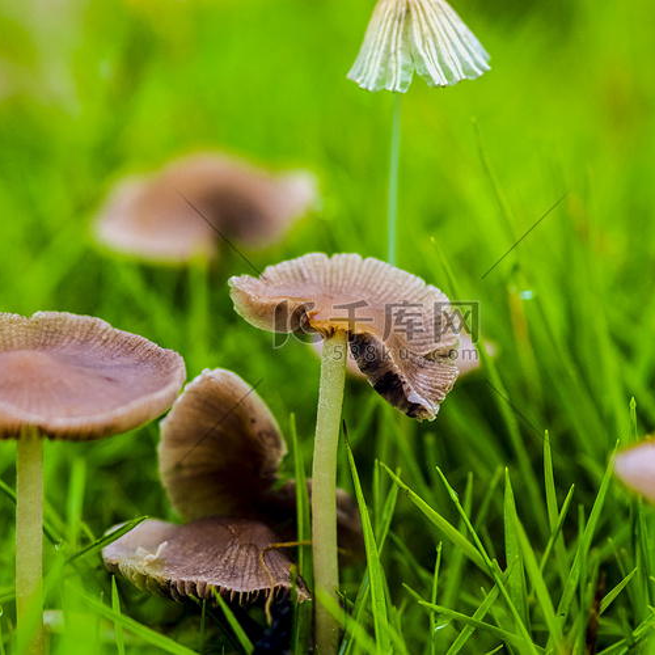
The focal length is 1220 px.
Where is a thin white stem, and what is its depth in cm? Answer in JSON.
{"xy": [393, 184], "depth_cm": 17.0}
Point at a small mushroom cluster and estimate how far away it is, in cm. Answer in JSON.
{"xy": [219, 502], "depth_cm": 16.7}
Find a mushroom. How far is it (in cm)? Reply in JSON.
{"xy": [379, 347], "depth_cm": 14.4}
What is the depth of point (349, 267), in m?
0.156
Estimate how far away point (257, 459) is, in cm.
16.5
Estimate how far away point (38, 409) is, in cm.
13.5
